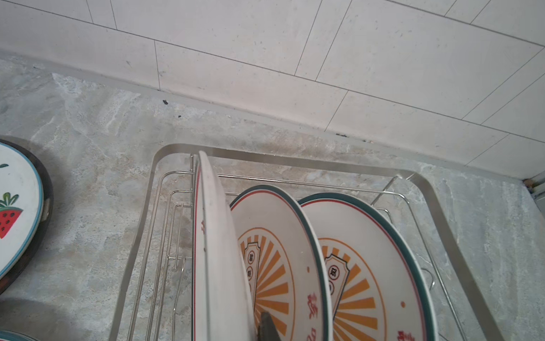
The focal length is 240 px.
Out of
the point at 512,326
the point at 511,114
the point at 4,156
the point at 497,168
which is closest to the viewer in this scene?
the point at 4,156

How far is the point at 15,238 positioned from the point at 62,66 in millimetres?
324

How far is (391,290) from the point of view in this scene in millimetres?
160

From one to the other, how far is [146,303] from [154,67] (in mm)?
366

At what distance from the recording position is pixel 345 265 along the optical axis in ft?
0.64

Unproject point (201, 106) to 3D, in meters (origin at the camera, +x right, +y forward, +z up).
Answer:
(-0.132, 0.426, 0.106)

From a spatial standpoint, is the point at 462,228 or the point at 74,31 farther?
the point at 462,228

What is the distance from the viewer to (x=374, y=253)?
0.577 feet

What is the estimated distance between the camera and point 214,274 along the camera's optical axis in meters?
0.07

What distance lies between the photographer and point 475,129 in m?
0.50

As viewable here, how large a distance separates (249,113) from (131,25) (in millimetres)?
229

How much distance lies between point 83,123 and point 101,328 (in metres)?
0.28

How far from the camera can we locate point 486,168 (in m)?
0.57

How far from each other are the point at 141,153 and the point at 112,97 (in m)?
0.12

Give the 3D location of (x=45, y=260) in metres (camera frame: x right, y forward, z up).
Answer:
(-0.255, 0.230, -0.094)

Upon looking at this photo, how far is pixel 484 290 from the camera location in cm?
38.2

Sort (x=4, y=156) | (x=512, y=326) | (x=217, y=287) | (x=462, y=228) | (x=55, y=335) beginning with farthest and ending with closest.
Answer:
(x=462, y=228), (x=512, y=326), (x=4, y=156), (x=55, y=335), (x=217, y=287)

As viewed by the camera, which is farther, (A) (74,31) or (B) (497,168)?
(B) (497,168)

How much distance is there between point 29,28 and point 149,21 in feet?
0.70

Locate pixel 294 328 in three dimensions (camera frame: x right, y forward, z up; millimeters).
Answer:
(13, 143, -91)

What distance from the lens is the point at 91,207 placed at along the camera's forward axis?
0.28 m

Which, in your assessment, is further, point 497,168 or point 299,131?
point 497,168

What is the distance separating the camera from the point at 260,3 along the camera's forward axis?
35.2 cm
